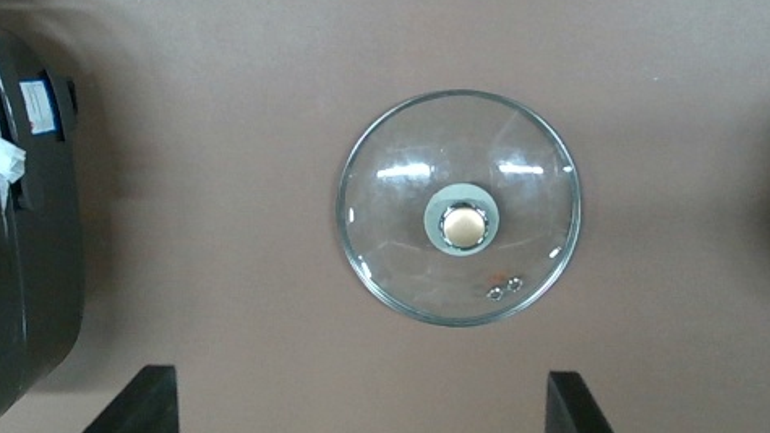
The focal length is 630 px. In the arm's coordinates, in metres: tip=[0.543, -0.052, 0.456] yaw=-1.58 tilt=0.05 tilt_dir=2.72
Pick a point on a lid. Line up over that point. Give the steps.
Lid: pixel (459, 188)
Where the gripper would land: (401, 168)
Offset right in the picture ~ 0.054 m
Offset up in the picture ~ -0.017 m
Picture right, in the arm's axes = (cos(yaw), sin(yaw)) = (cos(-1.58), sin(-1.58)) = (-0.009, -1.000)
Picture up, in the arm's axes = (-sin(yaw), cos(yaw)) = (1.000, -0.009)
Move = offset right * picture right + offset up * picture up = 0.054 * (-0.009, -1.000) + (-0.017) * (1.000, -0.009) = (-0.017, -0.054) m
Target = tip + move = (0.543, -0.052) + (-0.017, -0.054) = (0.526, -0.106) m
Length of the move = sqrt((-0.017)**2 + (-0.054)**2) = 0.057 m
Lined up before moving (within 0.02 m)? 0.057 >= 0.02, so no
